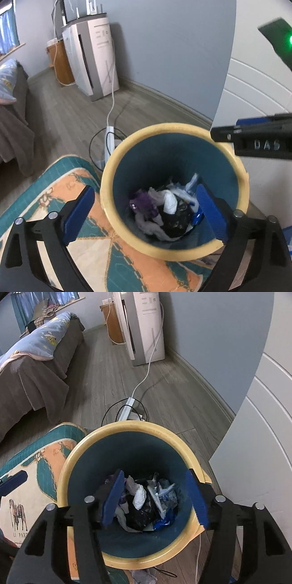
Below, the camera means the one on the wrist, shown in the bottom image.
How far does the power strip located at (127, 406) lie from the point of view of this shot? I'd estimate 551 mm.
point (255, 388) further than 300 mm from cam
Return a boolean. False
Hey, which is nearer the camera, point (261, 401) or point (105, 526)? Point (105, 526), it seems.
Which lies at the greater depth: point (111, 501) or the silvery wrapper located at (157, 496)? The farther one is the silvery wrapper located at (157, 496).
Is it the case that point (240, 337) is closer to the camera than point (179, 359)? Return a boolean. True
Hey, which is nearer the camera, point (182, 411) or the bin located at (71, 458)? The bin located at (71, 458) is closer.
